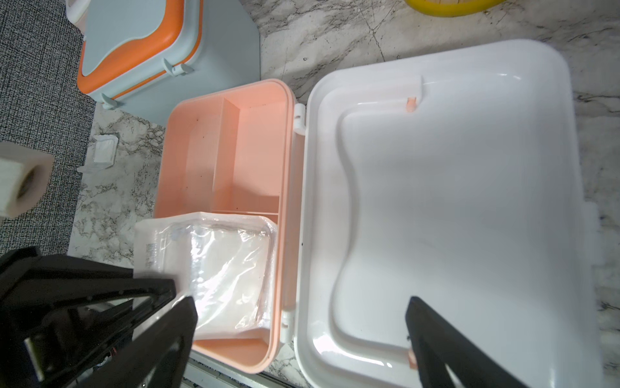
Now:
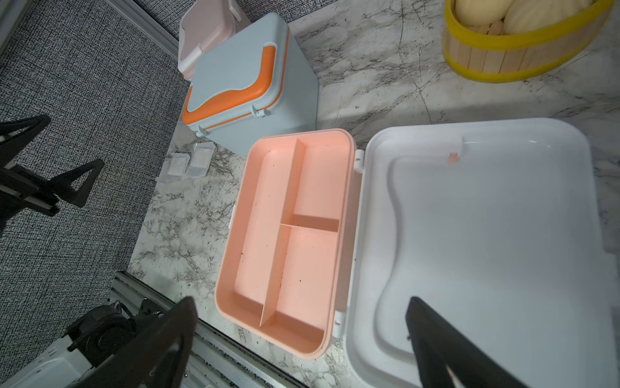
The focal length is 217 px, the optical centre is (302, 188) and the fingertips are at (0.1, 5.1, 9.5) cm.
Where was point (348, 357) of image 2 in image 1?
[301, 361]
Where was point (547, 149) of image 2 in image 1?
[518, 83]
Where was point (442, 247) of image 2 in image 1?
[403, 217]
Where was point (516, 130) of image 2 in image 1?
[483, 59]
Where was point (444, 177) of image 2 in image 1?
[402, 130]
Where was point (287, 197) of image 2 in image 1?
[217, 175]
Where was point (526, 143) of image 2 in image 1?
[495, 77]
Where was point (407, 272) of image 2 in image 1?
[365, 252]
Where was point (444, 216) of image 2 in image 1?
[403, 178]
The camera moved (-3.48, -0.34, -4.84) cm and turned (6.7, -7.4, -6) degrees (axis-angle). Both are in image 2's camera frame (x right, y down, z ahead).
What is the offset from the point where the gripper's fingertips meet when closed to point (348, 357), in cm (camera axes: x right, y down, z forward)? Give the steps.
Same point in image 1: (301, 361)
Lens distortion: small
With the camera's turn undone = (301, 361) rotated by (-6.7, 7.4, 6) degrees = (309, 408)
Disparity in y = 408 − 357 = 51 px
Pixels from centre = 408 − 188 = 220 px
Depth = (focal length × move down − pixels from centre × move ahead) / disparity = (217 × (-0.34) − 220 × (-4.84)) / 51 = (-73.78 − (-1064.8)) / 51 = 991.02 / 51 = 19.4 cm
Right of the camera ≈ 4.2 cm
Down from the camera ≈ 14.1 cm
From the fingertips = (right, down, depth) − fingertips = (4.2, 14.1, 19.4) − (0.1, 5.1, 9.5) = (4.1, 9.0, 9.9) cm
Would closing now pinch that exact spot? no
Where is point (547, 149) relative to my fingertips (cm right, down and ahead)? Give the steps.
Same point in image 1: (518, 83)
Lens distortion: small
With the camera's turn undone = (518, 83) rotated by (-6.7, 7.4, 6) degrees = (580, 126)
Disparity in x = 580 − 547 = 33 px
Pixels from centre = 580 − 302 = 278 px
Depth = (focal length × move right − pixels from centre × move ahead) / disparity = (217 × (-3.48) − 278 × (-4.84)) / 33 = (-755.16 − (-1345.52)) / 33 = 590.36 / 33 = 17.9 cm
Right of the camera ≈ 20.3 cm
Down from the camera ≈ -3.0 cm
From the fingertips = (right, down, depth) − fingertips = (20.3, -3.0, 17.9) − (0.1, 5.1, 9.5) = (20.2, -8.1, 8.4) cm
Would closing now pinch that exact spot? no
